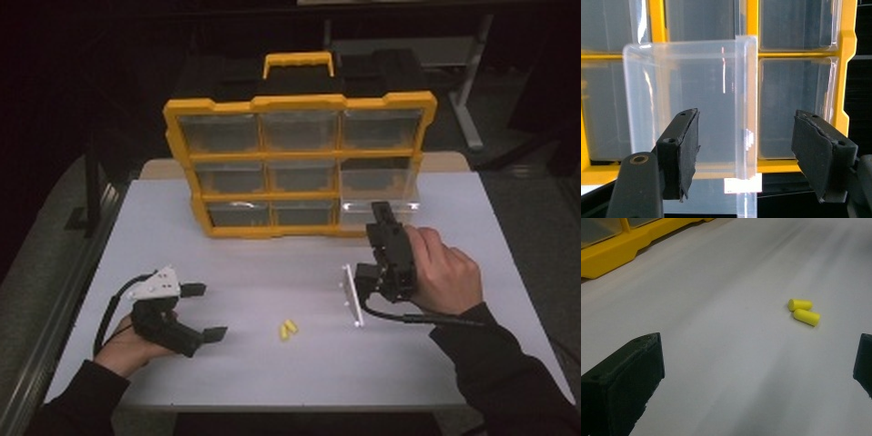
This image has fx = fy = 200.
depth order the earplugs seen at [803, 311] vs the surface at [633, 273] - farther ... The surface at [633, 273]
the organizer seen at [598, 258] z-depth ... 8 inches
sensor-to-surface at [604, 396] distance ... 2 inches
